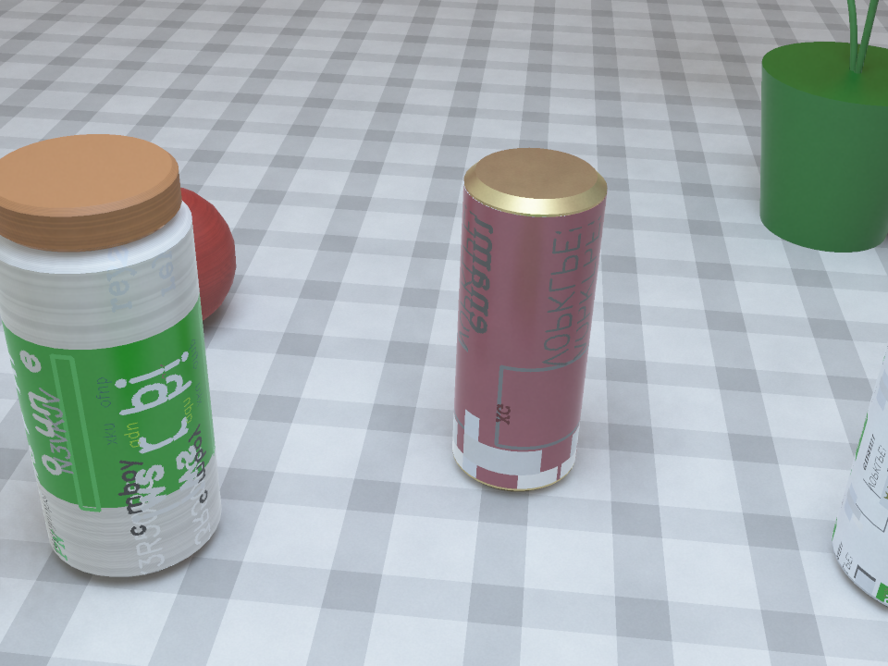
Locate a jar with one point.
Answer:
[108, 351]

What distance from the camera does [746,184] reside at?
72.7 cm

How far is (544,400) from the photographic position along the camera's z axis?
17.16 inches

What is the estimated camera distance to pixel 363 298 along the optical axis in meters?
0.592

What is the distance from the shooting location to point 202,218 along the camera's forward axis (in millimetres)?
530

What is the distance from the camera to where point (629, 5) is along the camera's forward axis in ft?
3.483

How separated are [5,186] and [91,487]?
107 mm

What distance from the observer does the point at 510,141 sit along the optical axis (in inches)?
30.52

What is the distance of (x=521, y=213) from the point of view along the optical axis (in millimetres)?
392

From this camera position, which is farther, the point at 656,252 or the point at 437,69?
the point at 437,69

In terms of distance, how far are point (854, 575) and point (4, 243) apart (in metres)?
0.322

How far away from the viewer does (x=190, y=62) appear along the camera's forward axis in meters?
0.892

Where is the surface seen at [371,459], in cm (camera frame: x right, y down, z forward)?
(-3.1, 5.4, 48.0)

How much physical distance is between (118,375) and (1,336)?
22.0cm

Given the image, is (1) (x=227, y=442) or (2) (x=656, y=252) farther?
(2) (x=656, y=252)

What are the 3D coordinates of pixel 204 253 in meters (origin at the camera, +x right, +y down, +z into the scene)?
(-0.112, -0.037, 0.525)

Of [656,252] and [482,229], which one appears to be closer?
[482,229]

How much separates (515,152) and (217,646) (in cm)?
21.0
